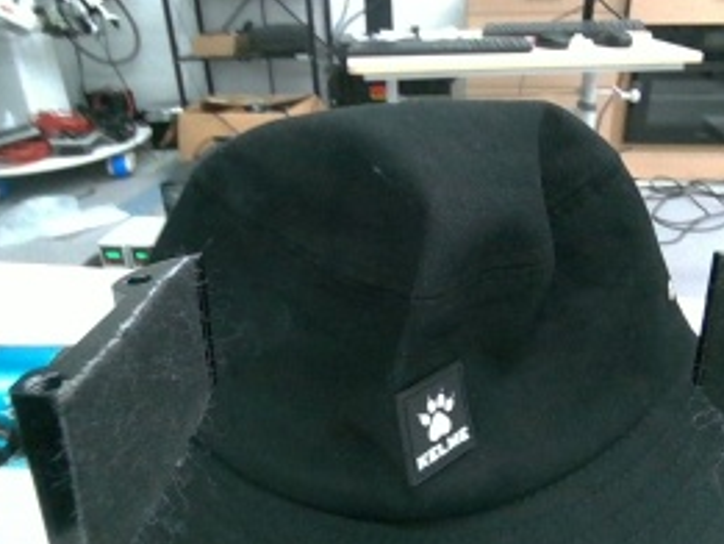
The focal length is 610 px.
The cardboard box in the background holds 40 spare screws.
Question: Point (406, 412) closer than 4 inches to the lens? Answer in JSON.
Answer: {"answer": false}

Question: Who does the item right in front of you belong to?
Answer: I can't tell who owns it from the picture.

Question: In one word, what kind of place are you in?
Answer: Lab

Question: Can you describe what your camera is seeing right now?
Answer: A black bucket hat with a white paw-print logo fills the view between my gripper's jaws, with a cluttered room of shelves, boxes and cables behind it.

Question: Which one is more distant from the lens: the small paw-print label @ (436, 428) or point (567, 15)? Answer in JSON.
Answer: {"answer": "point (567, 15)"}

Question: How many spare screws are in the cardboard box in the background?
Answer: The cardboard box holds 40 spare screws.

